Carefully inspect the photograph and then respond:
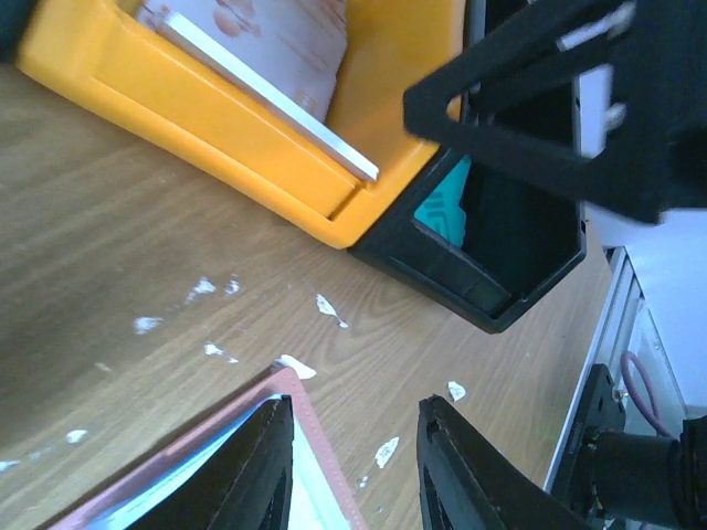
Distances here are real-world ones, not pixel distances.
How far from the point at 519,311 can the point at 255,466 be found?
8.23 inches

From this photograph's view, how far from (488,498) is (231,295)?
13.6cm

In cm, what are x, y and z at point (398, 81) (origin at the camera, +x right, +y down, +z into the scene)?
(2.0, -8.1, 18.6)

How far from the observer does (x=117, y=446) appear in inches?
5.38

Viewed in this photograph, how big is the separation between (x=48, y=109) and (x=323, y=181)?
93mm

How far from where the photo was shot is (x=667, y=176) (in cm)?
9.6

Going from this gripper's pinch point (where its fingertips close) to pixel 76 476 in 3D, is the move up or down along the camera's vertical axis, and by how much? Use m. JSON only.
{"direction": "down", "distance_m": 0.028}

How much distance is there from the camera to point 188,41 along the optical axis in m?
0.125

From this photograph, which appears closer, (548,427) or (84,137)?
(84,137)

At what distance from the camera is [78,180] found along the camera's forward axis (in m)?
0.142

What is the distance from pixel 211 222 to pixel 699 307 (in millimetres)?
619

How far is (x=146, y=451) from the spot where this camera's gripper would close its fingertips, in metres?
0.087

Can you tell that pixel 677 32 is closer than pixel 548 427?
Yes

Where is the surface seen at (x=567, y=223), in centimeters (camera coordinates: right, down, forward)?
(12.3, -2.6, 24.7)

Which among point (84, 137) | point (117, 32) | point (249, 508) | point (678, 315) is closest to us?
point (249, 508)

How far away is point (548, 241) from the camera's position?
25.0 cm

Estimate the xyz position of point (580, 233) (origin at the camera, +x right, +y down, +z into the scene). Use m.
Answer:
(0.129, -0.020, 0.243)

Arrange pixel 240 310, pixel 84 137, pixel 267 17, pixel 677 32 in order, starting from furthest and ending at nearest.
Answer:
pixel 267 17 → pixel 240 310 → pixel 84 137 → pixel 677 32

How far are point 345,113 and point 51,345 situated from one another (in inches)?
6.00

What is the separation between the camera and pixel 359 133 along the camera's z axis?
192 millimetres

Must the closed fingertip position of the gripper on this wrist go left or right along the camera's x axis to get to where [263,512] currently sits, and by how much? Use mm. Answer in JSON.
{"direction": "left", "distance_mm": 17}

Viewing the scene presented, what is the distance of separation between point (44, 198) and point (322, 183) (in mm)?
91

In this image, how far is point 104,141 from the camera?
5.89 inches

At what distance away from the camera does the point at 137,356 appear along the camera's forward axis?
14.5 centimetres

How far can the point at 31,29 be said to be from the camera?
12.1cm

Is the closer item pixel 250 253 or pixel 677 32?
pixel 677 32

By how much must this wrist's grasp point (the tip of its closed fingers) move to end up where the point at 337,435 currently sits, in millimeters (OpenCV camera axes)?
(-7, 41, 101)
